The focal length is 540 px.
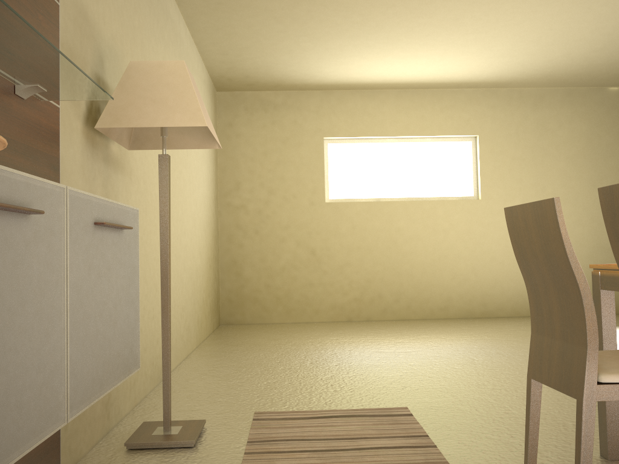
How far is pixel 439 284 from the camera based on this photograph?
22.6 feet

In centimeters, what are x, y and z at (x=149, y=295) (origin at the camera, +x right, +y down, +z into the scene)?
(-103, 41, 346)

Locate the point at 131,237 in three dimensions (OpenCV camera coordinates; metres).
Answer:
(-0.60, 0.02, 1.81)

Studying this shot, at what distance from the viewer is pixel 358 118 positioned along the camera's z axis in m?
6.96

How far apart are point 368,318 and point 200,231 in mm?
2578

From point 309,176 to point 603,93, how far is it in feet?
13.3

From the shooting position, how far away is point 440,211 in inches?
273

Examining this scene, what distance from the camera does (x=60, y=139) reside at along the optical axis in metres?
2.06

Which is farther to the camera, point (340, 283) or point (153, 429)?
point (340, 283)

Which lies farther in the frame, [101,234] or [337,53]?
[337,53]

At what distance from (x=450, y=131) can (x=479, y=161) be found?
1.81 feet

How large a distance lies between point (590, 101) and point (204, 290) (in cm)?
554

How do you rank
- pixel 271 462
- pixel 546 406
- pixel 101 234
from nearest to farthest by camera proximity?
pixel 101 234 < pixel 271 462 < pixel 546 406

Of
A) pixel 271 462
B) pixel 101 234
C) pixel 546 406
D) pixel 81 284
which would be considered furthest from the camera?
pixel 546 406

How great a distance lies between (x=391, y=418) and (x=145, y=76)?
2.08m

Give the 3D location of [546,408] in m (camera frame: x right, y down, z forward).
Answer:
(1.28, 0.95, 2.89)

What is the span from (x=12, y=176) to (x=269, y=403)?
2.38m

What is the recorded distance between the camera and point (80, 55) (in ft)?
7.85

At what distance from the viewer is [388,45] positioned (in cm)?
551

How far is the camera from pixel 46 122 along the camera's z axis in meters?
1.95

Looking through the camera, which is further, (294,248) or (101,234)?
(294,248)

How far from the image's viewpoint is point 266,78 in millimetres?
6460

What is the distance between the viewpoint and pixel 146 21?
3.53 m
